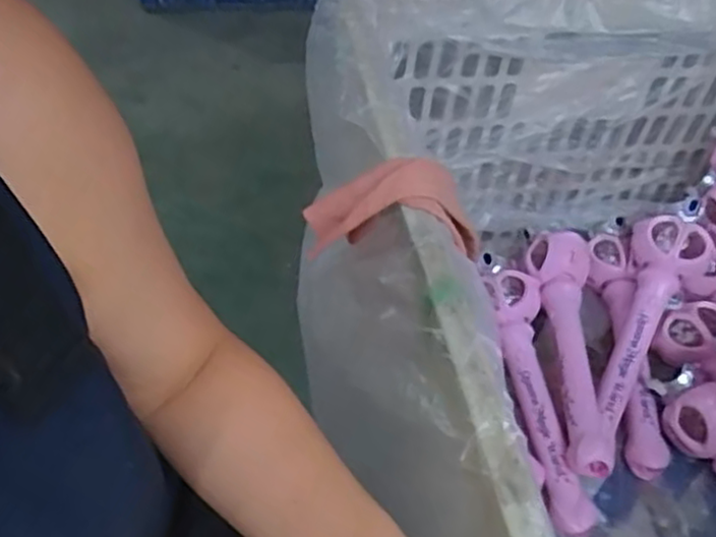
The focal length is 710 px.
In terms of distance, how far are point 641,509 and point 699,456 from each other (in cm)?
9.2

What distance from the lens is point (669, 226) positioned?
90.2cm

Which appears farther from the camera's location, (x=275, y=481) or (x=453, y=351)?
(x=453, y=351)

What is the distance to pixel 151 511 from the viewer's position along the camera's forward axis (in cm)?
33.8

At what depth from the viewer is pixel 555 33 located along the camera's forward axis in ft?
2.519

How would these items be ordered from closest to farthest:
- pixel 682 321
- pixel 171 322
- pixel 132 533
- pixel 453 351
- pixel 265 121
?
1. pixel 132 533
2. pixel 171 322
3. pixel 453 351
4. pixel 682 321
5. pixel 265 121

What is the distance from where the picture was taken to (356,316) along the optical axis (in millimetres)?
550

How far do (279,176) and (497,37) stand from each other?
84.2 cm

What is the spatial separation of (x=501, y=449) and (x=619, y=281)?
2.067ft

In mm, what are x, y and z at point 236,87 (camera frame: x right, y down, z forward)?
(-303, -450, 1765)

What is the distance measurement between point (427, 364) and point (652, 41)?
52.6 cm

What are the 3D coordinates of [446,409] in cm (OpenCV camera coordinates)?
(5.5, 8.7, 43.7)

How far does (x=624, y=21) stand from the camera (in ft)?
2.512

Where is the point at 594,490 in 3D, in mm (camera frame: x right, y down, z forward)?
(275, 259, 828)

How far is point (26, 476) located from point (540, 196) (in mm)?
852

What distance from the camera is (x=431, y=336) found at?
468 mm

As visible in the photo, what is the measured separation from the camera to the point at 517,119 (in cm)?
87.1

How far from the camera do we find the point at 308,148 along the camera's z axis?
5.354 ft

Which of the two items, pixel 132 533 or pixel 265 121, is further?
pixel 265 121

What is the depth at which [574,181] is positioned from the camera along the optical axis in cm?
98.3

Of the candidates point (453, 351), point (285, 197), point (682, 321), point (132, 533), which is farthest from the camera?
point (285, 197)

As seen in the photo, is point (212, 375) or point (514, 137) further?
point (514, 137)

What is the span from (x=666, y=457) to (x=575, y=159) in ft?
1.252
